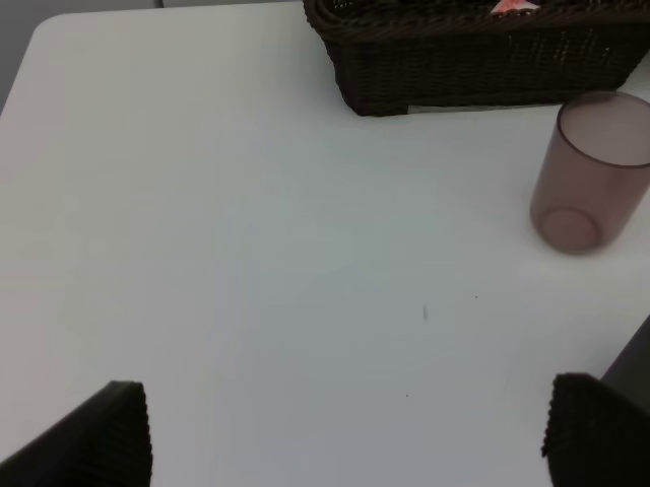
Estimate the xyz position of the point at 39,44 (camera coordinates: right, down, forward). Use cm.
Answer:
(-30.7, -21.4, 65.4)

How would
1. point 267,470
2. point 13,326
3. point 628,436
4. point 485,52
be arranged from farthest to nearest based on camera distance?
point 485,52, point 13,326, point 267,470, point 628,436

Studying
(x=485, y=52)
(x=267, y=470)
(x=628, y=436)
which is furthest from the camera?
(x=485, y=52)

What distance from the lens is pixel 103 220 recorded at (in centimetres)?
49.5

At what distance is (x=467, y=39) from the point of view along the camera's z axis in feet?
1.58

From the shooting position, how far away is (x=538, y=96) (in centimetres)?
54.4

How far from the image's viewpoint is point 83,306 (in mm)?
444

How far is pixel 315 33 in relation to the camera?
65.3cm

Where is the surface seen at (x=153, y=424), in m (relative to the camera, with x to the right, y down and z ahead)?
(-0.110, 0.111, 0.386)

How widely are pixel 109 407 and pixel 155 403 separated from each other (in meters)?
0.32

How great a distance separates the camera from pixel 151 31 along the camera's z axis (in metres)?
0.67

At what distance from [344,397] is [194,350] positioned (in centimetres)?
10.7

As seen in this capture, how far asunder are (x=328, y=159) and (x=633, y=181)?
243 millimetres

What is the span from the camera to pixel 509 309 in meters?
0.43

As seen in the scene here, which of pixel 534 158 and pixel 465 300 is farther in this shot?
pixel 534 158

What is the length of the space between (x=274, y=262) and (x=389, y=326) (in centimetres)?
10.1

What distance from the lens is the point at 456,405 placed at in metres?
0.39

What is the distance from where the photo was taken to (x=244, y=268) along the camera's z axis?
462mm

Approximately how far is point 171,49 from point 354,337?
1.287 ft

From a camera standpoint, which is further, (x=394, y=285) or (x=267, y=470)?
(x=394, y=285)

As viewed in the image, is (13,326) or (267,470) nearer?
(267,470)

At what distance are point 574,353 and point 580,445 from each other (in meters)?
0.33

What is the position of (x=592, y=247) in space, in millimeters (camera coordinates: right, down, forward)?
(189, 0, 447)
